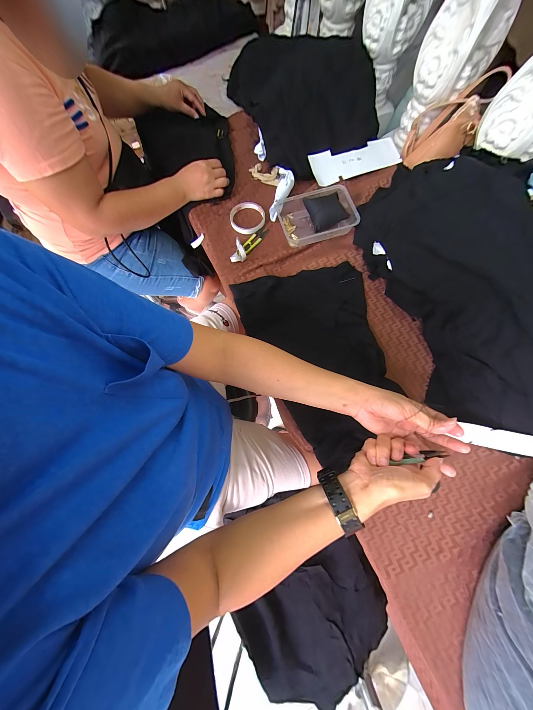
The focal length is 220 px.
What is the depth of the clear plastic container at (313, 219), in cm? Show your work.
Opposite edges: (281, 227), (355, 205)
Real span ≈ 18.1 cm
Apparent span = √((355 - 281)² + (227 - 205)²) = 77 px
Depth = focal length × real span / apparent span = 220 × 18.1 / 77 = 51.7 cm
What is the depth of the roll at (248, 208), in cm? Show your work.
Opposite edges: (229, 218), (265, 218)
Real span ≈ 9.0 cm
Apparent span = 265 - 229 = 36 px
Depth = focal length × real span / apparent span = 220 × 9.0 / 36 = 55.0 cm
